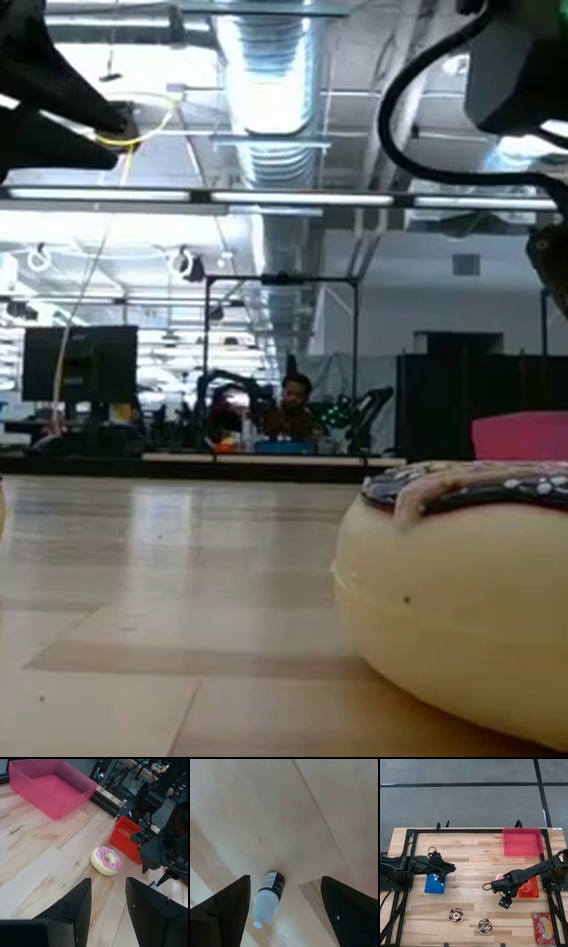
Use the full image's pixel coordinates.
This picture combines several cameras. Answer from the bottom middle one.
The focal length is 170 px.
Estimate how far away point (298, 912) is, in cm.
15.7
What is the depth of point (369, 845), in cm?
11.0
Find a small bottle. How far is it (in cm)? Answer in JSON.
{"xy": [267, 893], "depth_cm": 12.0}
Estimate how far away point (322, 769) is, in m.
0.096
